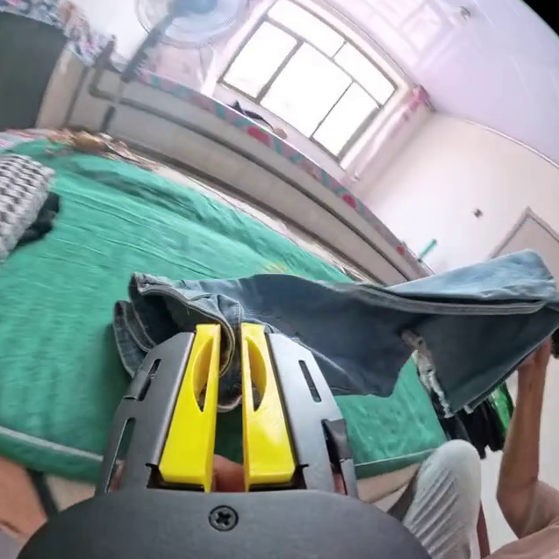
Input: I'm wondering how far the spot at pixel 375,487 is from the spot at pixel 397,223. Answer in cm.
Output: 379.5 cm.
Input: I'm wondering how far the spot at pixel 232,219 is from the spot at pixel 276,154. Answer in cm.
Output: 104.5 cm.
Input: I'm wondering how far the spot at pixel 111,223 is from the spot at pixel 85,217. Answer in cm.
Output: 5.5 cm.
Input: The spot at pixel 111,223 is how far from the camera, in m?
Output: 0.413 m.
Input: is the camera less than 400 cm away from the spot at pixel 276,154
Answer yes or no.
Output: Yes.
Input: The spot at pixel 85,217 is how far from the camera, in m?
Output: 0.379 m.
